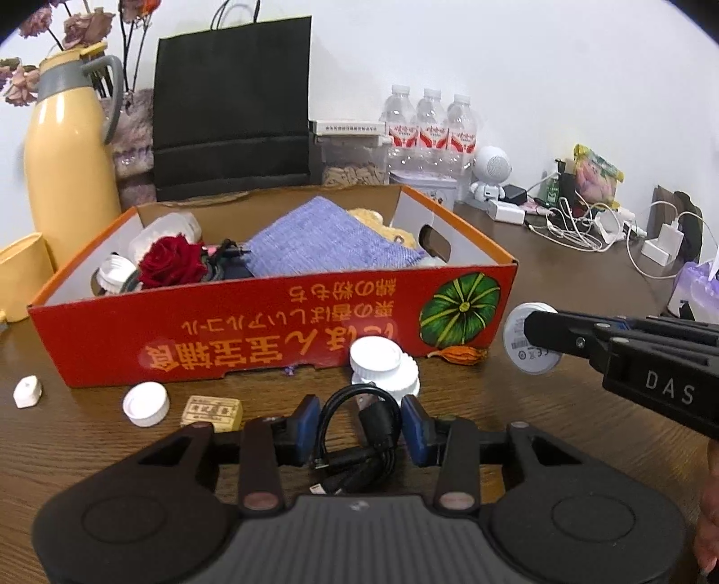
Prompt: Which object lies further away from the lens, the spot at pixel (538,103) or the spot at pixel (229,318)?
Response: spot at pixel (538,103)

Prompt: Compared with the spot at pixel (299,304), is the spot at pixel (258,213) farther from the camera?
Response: Yes.

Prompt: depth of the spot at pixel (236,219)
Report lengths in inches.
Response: 13.7

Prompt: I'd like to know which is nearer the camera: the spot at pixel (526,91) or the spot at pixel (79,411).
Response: spot at pixel (79,411)

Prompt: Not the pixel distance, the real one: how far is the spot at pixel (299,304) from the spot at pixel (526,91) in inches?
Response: 28.1

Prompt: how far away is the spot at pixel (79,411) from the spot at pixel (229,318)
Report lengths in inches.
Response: 5.2

